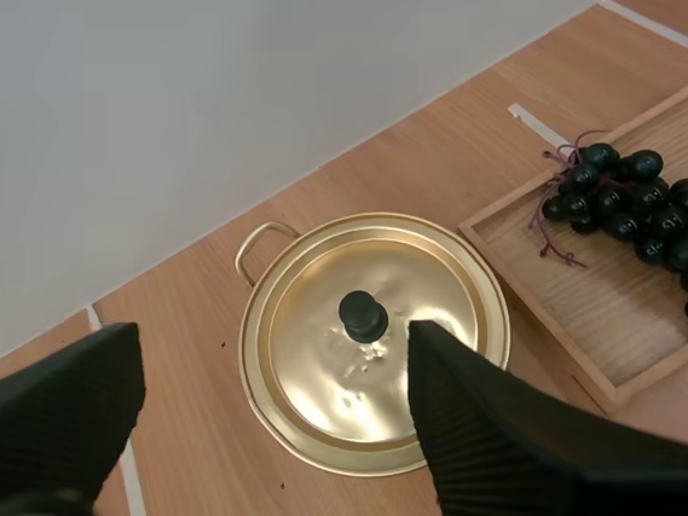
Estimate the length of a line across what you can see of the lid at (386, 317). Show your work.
Physical span: about 16.8 cm
Opposite edges: (281, 443), (455, 236)
Span in the image = sqrt((455 - 281)^2 + (443 - 236)^2) = 270 px
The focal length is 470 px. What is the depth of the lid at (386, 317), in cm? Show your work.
Distance from the camera = focal length * physical span / span in the image = 470 * 16.8 / 270 = 29.2 cm
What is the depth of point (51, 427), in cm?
7.9
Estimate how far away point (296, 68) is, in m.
0.380
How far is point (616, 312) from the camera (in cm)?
32.1
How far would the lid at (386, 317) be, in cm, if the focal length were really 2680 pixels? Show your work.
Distance from the camera = focal length * physical span / span in the image = 2680 * 16.8 / 270 = 166.8 cm
